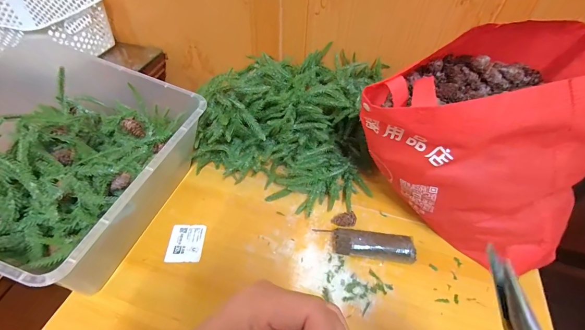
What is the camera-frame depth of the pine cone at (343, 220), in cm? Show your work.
Edges: (331, 222), (356, 217)
Physical size across the view ≈ 3.9 cm
Apparent size = √((356 − 331)² + (222 − 217)²) = 25 px
Focal length ≈ 300 px
Distance = focal length × physical size ÷ apparent size = 300 × 3.9 ÷ 25 = 46.8 cm
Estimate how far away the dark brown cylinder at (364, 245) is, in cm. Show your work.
Edges: (312, 230), (413, 242)
Physical size across the view ≈ 14.6 cm
Apparent size = √((413 − 312)² + (242 − 230)²) = 102 px
Distance = focal length × physical size ÷ apparent size = 300 × 14.6 ÷ 102 = 42.9 cm
